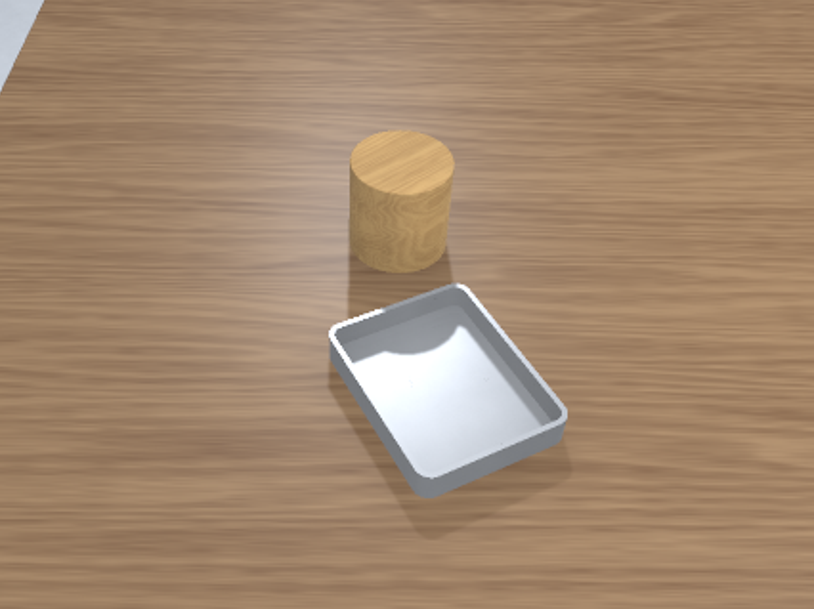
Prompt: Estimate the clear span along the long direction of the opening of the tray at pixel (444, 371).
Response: 11 cm

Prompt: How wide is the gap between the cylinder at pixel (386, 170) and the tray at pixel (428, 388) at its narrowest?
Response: 3 cm

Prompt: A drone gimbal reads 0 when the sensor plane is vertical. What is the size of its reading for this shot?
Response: 46°

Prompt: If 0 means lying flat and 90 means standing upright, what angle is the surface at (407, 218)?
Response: 90°

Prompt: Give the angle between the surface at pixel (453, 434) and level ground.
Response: 0°

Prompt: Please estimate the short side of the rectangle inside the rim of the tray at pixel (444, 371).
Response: 8 cm

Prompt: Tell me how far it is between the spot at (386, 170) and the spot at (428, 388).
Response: 13 cm

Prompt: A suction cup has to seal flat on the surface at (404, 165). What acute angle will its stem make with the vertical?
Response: 0°

